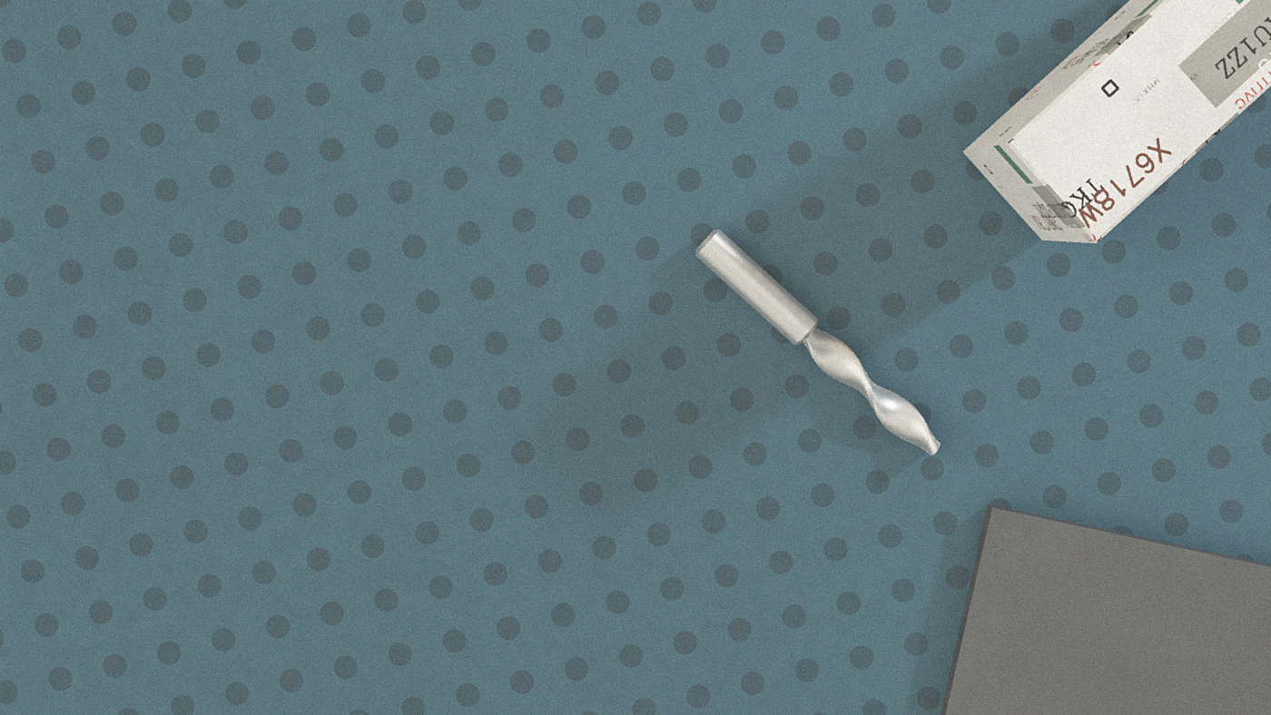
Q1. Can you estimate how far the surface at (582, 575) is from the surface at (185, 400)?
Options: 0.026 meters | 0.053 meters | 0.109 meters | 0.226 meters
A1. 0.109 meters

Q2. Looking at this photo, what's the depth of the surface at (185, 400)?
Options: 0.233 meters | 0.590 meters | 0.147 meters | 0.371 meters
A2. 0.590 meters

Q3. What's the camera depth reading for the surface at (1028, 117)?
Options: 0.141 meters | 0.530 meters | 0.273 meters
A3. 0.530 meters

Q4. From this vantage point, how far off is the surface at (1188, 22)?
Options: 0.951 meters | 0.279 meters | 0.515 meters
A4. 0.515 meters

